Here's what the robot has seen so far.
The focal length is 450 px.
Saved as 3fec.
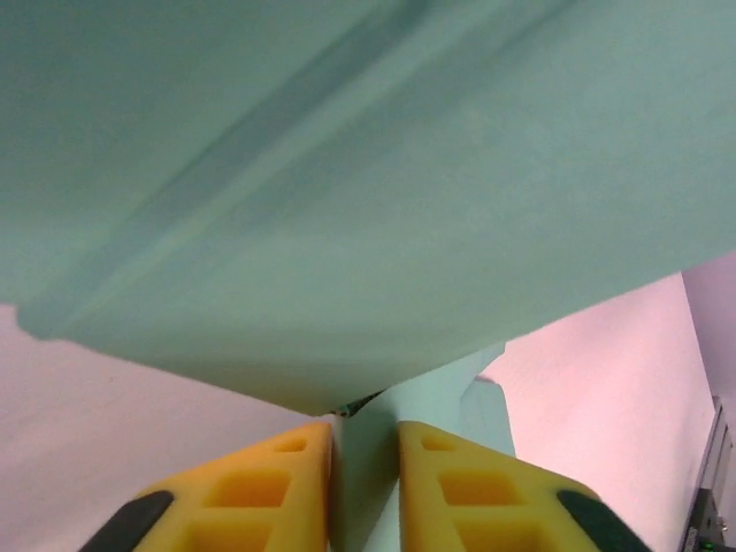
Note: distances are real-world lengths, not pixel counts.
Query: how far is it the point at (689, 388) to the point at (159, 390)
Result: 0.646 meters
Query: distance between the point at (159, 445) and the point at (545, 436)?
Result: 0.235 meters
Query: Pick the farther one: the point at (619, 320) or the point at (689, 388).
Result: the point at (689, 388)
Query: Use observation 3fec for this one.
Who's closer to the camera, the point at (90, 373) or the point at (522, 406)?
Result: the point at (90, 373)
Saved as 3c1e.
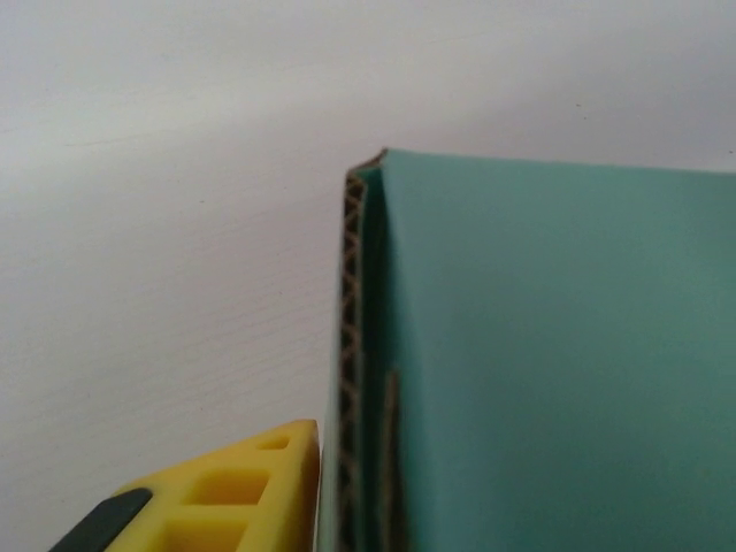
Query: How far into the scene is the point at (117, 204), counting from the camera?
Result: 0.153 meters
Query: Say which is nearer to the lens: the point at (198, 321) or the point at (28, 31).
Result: the point at (198, 321)
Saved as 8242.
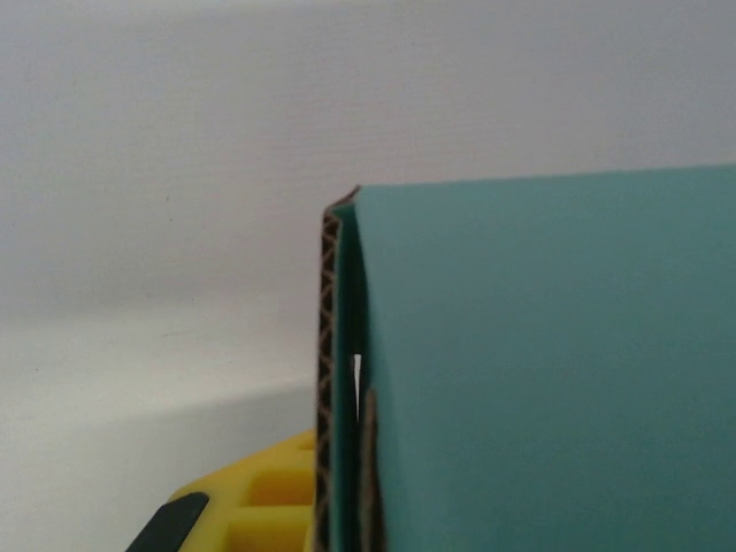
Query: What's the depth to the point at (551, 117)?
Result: 0.211 meters
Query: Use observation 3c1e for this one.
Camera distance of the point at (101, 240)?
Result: 0.146 meters
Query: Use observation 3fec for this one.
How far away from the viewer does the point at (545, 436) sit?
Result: 0.278 meters
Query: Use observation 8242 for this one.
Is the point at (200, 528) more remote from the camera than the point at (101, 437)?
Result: no
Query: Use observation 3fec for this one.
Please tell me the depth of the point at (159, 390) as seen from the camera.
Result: 0.127 meters
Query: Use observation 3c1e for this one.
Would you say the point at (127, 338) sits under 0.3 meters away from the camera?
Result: yes
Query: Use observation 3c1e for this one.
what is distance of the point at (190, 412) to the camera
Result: 0.124 meters
